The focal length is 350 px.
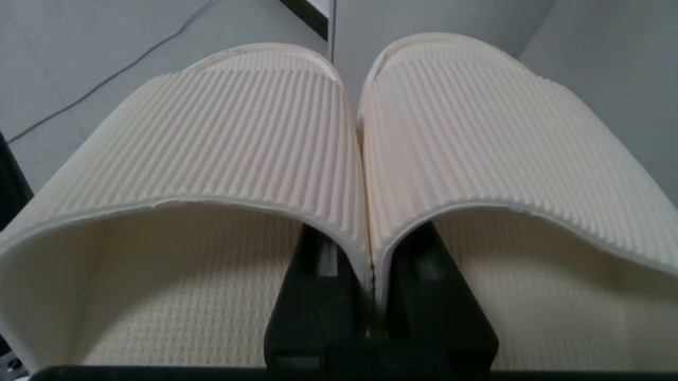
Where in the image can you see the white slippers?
[212, 159]

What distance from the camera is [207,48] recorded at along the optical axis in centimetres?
105.3
